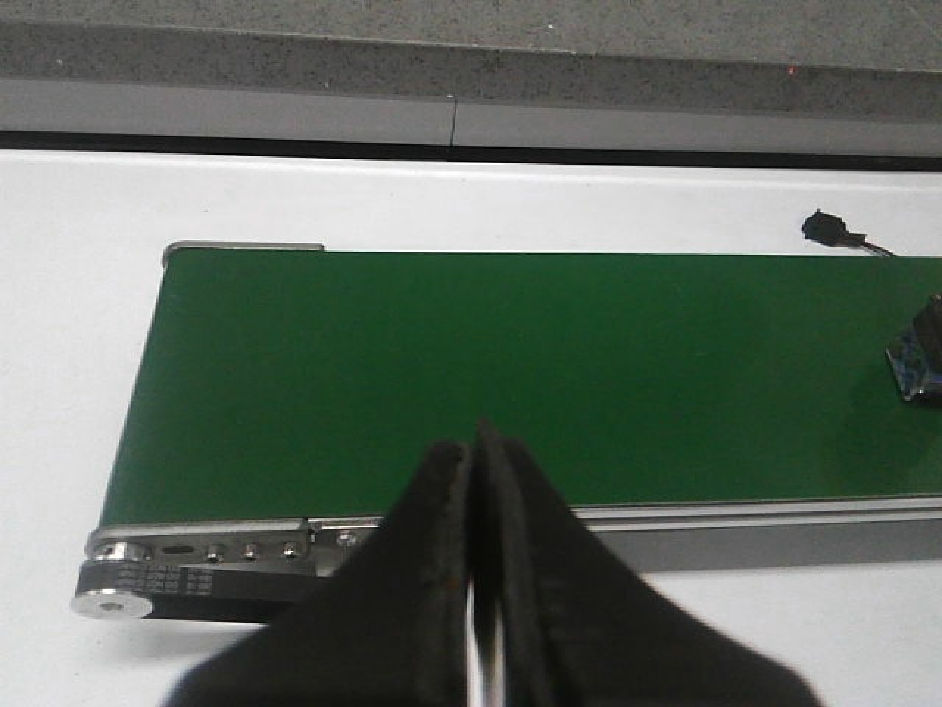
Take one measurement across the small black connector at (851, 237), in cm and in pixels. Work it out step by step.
Physical span ~ 6.7 cm
Edge pixels: (804, 221), (892, 252)
Span in the image = sqrt((892 - 804)**2 + (252 - 221)**2) = 93 px
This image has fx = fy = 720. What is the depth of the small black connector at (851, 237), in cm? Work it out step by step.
Depth = focal length * physical span / span in the image = 720 * 6.7 / 93 = 51.9 cm
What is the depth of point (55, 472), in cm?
35.6
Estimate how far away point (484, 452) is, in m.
0.11
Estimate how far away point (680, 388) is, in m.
0.35
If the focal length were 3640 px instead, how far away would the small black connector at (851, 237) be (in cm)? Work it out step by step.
Depth = focal length * physical span / span in the image = 3640 * 6.7 / 93 = 262.2 cm
